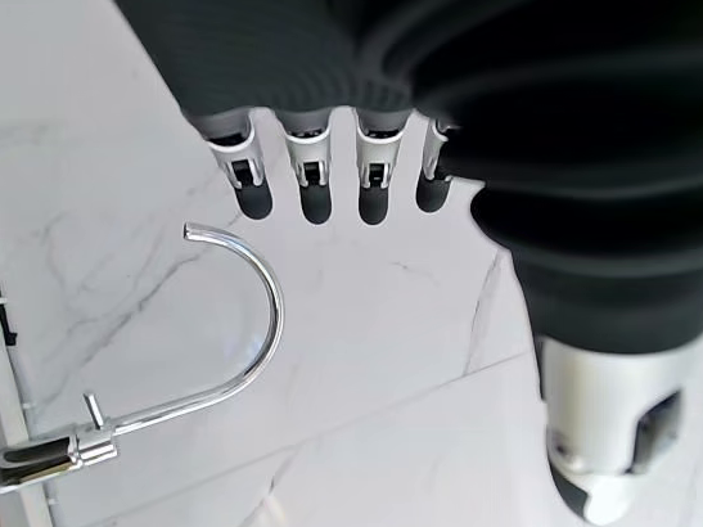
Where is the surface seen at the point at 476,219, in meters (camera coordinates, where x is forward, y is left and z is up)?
(0.073, -0.023, 0.008)

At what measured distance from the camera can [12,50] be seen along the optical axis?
1.728ft

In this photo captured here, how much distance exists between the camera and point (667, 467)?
3.255 feet

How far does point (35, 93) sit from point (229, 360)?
412mm

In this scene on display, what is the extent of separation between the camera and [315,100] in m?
0.088

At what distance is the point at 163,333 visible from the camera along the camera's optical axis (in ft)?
1.826

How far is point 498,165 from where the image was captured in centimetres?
6.2

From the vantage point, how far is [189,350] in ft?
1.861

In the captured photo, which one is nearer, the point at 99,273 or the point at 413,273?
the point at 99,273

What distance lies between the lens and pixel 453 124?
0.224 feet

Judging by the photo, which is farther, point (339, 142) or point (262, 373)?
point (339, 142)

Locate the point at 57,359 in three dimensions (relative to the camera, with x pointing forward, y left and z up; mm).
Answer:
(505, 359, -119)

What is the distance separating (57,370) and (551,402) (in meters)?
0.594

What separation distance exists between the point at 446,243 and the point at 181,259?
459mm

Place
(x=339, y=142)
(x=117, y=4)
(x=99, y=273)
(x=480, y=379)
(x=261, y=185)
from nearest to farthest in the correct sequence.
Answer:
(x=117, y=4)
(x=261, y=185)
(x=99, y=273)
(x=339, y=142)
(x=480, y=379)

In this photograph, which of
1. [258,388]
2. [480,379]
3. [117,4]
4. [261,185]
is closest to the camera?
[117,4]

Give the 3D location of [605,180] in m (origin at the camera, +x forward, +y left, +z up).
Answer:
(0.052, -0.034, 0.011)

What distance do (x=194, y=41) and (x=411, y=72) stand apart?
3.7 cm

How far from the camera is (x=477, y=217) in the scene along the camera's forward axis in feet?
0.240

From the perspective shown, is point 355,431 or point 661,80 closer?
point 661,80

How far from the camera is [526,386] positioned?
82.1cm

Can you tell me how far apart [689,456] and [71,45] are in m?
1.621

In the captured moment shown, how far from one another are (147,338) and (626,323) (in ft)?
1.933
